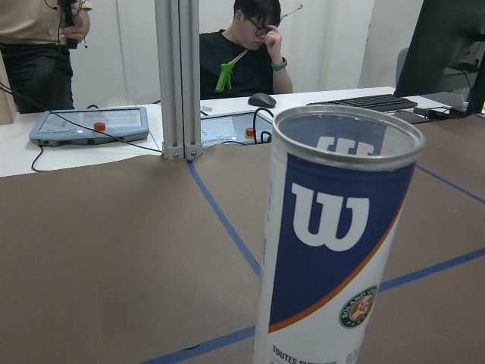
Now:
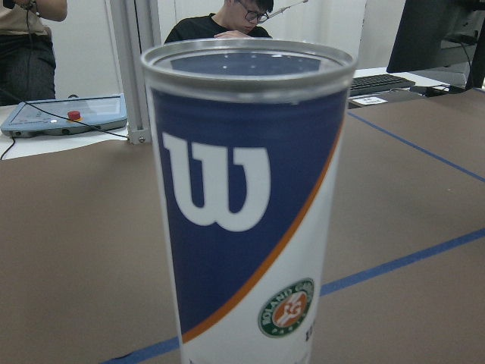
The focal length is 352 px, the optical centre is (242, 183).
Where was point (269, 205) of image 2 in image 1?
[363, 234]
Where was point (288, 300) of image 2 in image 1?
[361, 301]
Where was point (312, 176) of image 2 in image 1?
[392, 215]
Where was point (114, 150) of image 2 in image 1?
[150, 165]
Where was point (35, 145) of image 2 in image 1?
[64, 154]
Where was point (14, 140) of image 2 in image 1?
[42, 148]
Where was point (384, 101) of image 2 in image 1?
hidden
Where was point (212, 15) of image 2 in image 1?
[222, 31]
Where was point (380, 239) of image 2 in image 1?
[398, 254]
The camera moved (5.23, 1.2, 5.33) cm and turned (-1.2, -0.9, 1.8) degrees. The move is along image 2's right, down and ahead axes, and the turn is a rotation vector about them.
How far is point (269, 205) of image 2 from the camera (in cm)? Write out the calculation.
Match in image 1: (363, 234)
Lens distortion: small
Corrected for the turn = (363, 234) rotated by (1.2, 0.9, -1.8) degrees = (370, 223)
Parallax in x = 370 - 269 = 101 px
Pixels from centre = 370 - 242 = 128 px
Depth = (focal length * move right - pixels from centre * move ahead) / parallax = (352 * 5.23 - 128 * 5.33) / 101 = (1840.96 - 682.24) / 101 = 1158.72 / 101 = 11.5 cm
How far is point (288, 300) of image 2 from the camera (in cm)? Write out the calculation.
Match in image 1: (361, 301)
Lens distortion: small
Corrected for the turn = (361, 301) rotated by (1.2, 0.9, -1.8) degrees = (370, 290)
Parallax in x = 370 - 288 = 82 px
Pixels from centre = 370 - 242 = 128 px
Depth = (focal length * move right - pixels from centre * move ahead) / parallax = (352 * 5.23 - 128 * 5.33) / 82 = (1840.96 - 682.24) / 82 = 1158.72 / 82 = 14.1 cm
